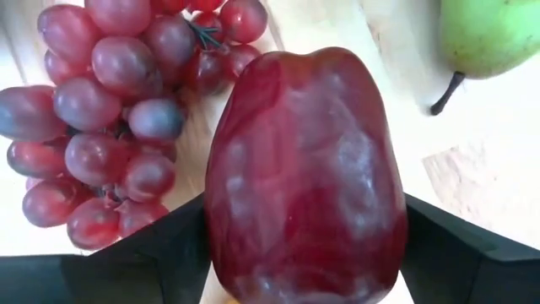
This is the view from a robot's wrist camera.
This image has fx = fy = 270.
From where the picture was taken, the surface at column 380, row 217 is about 67 mm away.
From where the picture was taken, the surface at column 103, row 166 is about 92 mm away.
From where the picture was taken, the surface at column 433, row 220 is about 75 mm away.
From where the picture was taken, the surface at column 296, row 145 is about 68 mm away.
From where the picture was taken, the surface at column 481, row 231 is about 68 mm away.
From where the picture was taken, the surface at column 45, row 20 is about 85 mm away.
